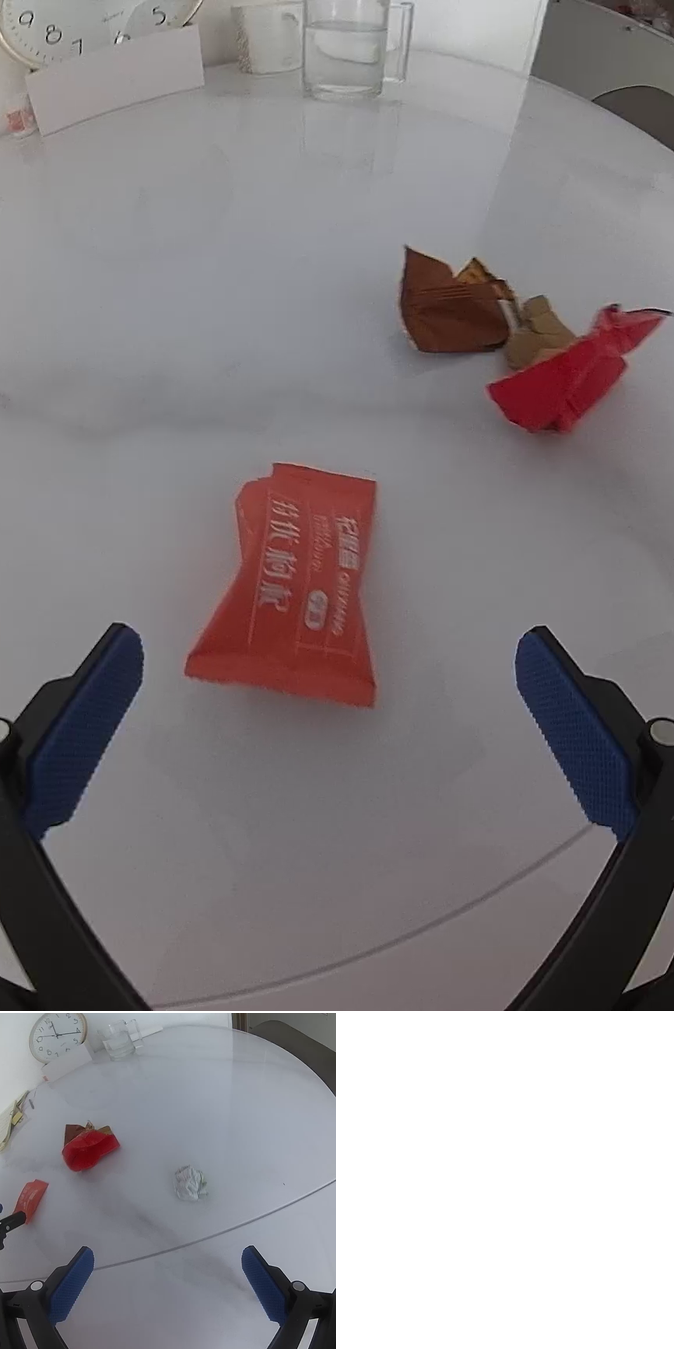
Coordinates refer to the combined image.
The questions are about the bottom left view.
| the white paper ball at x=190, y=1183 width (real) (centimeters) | 3.7 |
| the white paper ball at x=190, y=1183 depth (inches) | 7.5 |
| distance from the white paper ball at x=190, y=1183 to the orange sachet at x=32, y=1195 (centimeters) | 25.8 |
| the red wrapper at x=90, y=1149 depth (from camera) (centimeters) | 23.6 |
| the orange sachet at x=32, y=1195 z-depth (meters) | 0.242 |
